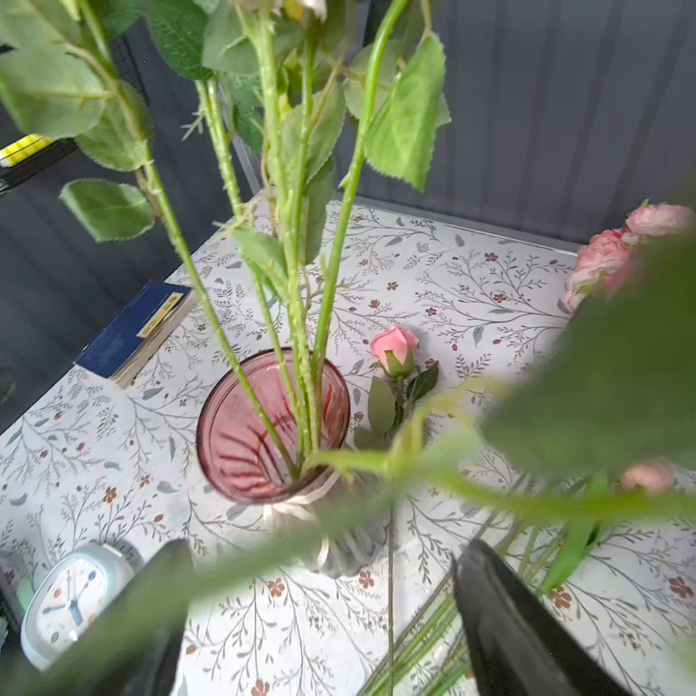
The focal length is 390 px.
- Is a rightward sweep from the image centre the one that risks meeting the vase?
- No.
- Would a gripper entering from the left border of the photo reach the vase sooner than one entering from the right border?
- Yes.
